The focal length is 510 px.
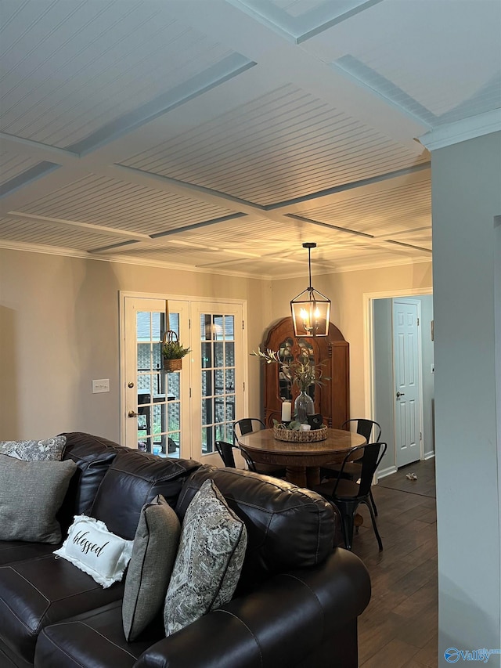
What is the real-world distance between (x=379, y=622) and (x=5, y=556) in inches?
80.4

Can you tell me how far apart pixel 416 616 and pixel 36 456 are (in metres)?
2.41

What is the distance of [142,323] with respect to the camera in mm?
5270

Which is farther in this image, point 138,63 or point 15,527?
point 15,527

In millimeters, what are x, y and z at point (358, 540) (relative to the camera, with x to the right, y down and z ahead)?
(870, 1670, 4094)

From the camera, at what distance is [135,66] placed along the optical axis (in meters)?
1.63

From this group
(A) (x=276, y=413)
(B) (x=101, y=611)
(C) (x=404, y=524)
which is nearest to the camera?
(B) (x=101, y=611)

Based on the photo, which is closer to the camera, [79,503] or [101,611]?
[101,611]

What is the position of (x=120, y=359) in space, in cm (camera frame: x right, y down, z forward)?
(-129, 25, 506)

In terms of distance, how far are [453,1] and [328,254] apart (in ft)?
12.5

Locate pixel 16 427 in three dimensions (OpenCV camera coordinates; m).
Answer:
(-1.99, 0.79, 4.30)

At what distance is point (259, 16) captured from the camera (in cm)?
138

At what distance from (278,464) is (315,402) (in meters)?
2.21

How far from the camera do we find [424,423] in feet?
22.9

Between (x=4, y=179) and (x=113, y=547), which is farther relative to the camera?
(x=4, y=179)

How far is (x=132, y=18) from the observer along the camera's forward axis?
1.38m

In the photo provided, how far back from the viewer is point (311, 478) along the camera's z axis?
4.22 metres

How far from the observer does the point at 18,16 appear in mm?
1388

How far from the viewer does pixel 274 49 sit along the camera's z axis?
1509 mm

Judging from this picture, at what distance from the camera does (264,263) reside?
18.6 ft

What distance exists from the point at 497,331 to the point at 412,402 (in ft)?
15.9

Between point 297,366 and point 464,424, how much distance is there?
2470mm

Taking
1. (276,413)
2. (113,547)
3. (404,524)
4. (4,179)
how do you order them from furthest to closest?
(276,413) > (404,524) > (4,179) > (113,547)
